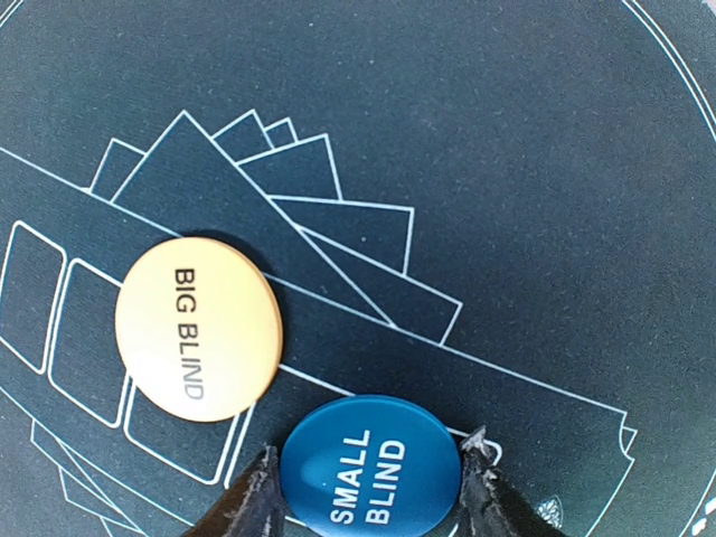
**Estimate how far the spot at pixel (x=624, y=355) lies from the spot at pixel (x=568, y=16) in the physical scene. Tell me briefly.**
Around 10.5 centimeters.

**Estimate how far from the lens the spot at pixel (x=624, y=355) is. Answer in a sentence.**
It's roughly 9.0 centimeters from the lens.

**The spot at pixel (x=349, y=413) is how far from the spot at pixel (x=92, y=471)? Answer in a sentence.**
The distance is about 9.7 centimeters.

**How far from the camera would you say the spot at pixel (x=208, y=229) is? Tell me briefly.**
Roughly 9.3 centimeters from the viewpoint.

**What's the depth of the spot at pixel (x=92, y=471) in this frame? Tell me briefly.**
Maybe 9.4 centimeters.

